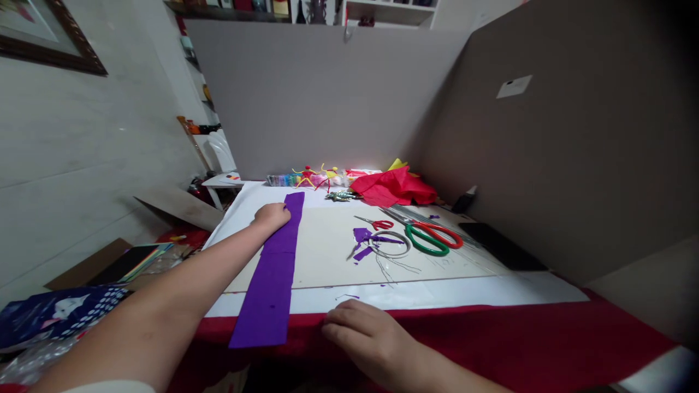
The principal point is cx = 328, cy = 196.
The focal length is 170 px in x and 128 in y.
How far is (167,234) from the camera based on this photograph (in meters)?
1.30

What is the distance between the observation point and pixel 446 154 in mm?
651

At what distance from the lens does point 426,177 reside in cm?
69.9

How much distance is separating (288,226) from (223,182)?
1.38 meters

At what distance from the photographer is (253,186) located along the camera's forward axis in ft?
2.28

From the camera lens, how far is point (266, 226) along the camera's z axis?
372mm

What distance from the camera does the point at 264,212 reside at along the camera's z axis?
1.335 ft

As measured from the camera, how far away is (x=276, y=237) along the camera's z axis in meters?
0.39

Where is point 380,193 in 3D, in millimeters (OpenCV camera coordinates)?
(179, -13, 587)

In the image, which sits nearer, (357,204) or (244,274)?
(244,274)

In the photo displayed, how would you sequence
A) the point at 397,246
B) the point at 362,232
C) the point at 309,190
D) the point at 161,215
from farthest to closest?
the point at 161,215, the point at 309,190, the point at 362,232, the point at 397,246

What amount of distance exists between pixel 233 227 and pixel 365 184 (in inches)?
17.63

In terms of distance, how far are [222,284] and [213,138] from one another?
6.260 feet

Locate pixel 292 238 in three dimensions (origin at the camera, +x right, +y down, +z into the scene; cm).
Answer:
(-8.3, 12.5, 38.7)

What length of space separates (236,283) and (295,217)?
0.726ft

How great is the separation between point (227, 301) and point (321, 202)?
0.38m

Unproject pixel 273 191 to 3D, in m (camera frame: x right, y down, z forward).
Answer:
(-0.211, -0.025, 0.644)

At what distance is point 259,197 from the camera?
0.60m

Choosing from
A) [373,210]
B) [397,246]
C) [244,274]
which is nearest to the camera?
[244,274]

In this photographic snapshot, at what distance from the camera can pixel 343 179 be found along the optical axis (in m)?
0.71

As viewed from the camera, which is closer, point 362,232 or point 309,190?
point 362,232

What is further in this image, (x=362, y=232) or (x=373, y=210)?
(x=373, y=210)

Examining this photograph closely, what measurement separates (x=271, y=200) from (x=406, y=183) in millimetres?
472
